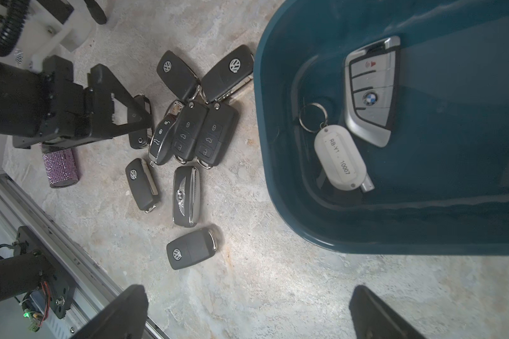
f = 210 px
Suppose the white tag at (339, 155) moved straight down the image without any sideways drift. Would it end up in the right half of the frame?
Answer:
yes
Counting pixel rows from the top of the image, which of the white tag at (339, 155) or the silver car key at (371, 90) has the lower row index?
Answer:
the silver car key
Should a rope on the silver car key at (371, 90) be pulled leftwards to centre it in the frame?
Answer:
yes
